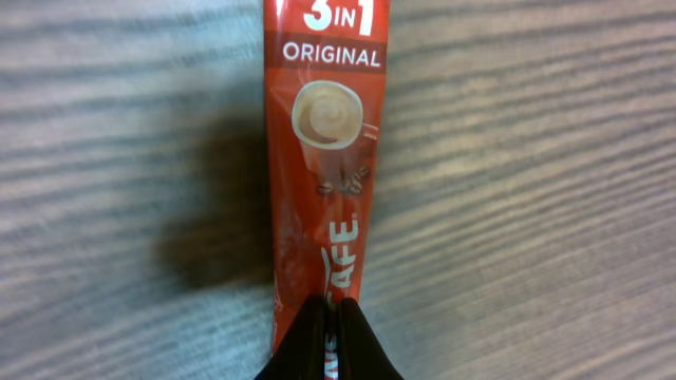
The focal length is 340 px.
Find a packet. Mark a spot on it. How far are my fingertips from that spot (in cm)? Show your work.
Where the fingertips would meet: at (334, 314), depth ≈ 9.5 cm
Packet: at (324, 33), depth ≈ 8.0 cm
Ahead = object depth - fingertip depth = 8.0 - 9.5 = -1.5 cm
Right of the fingertips ≈ -0.2 cm
Down from the fingertips ≈ -7.1 cm
Total distance = √(ahead² + right² + down²) = √((-1.5)² + (-0.2)² + (-7.1)²) = 7.3 cm
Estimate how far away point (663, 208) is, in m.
0.131
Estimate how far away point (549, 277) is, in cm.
12.6
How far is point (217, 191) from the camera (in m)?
0.094
